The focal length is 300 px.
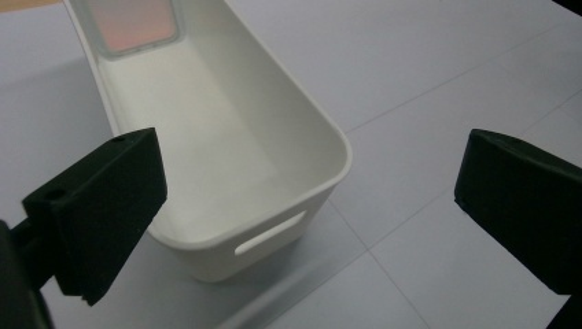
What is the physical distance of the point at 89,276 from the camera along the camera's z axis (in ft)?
0.200

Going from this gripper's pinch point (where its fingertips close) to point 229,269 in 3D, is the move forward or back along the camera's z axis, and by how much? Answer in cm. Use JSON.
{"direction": "forward", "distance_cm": 6.4}

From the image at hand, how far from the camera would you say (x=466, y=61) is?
0.366 m

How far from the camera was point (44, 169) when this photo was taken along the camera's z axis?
8.60 inches

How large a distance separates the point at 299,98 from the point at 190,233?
12.0cm

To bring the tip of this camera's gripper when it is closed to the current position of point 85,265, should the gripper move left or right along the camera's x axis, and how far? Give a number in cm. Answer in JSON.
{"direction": "left", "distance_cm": 4.6}

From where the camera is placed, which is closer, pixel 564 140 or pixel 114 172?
pixel 114 172

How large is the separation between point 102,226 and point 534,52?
52.2 centimetres

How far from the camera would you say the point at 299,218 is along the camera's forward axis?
16.5 centimetres

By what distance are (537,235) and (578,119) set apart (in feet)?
1.248

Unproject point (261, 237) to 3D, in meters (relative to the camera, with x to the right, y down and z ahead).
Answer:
(-0.016, 0.039, 0.160)

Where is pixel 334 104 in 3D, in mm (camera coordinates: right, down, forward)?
(43, -60, 296)

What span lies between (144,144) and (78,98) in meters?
0.237

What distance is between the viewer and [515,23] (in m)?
0.432

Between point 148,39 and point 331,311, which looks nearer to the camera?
point 331,311

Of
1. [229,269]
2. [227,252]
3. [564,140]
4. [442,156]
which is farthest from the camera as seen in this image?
[564,140]

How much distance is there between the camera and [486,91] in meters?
0.339

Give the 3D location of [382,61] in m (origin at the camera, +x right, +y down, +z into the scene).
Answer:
(0.106, -0.120, 0.344)

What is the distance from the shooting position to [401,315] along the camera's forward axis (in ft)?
0.646

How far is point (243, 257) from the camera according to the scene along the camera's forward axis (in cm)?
16.3

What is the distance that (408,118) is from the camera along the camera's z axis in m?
0.299

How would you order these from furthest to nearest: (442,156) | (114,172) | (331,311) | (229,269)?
(442,156) → (331,311) → (229,269) → (114,172)

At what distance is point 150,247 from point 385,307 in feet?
0.534

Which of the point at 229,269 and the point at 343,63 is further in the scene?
the point at 343,63

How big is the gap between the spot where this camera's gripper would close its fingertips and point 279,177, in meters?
0.133

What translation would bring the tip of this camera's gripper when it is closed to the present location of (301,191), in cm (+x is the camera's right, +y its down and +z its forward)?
(0.3, 2.4, 10.7)

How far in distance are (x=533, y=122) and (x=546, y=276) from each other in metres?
0.333
